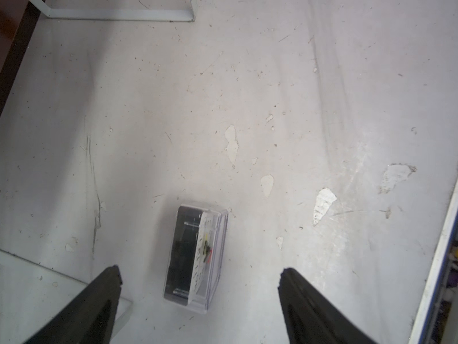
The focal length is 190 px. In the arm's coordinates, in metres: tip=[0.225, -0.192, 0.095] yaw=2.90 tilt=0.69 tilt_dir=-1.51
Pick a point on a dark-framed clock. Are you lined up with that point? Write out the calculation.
Dark-framed clock: pixel (188, 238)
Spot straight below the gripper: (217, 257)
Gap right in the image ≈ -0.015 m
Gap up in the image ≈ 0.015 m
Image right, in the arm's axes = (cos(yaw), sin(yaw)) = (cos(2.90), sin(2.90)) = (-0.971, 0.239)
Image up, in the arm's axes = (-sin(yaw), cos(yaw)) = (-0.239, -0.971)
Move = gap right × image right + gap up × image up = -0.015 × (-0.971, 0.239) + 0.015 × (-0.239, -0.971) = (0.011, -0.018) m
Goal = tip + move = (0.225, -0.192) + (0.011, -0.018) = (0.236, -0.210) m
Length of the move = √(0.011² + (-0.018)²) = 0.021 m
Lined up (within 0.02 m)? 0.021 ≥ 0.02, so no
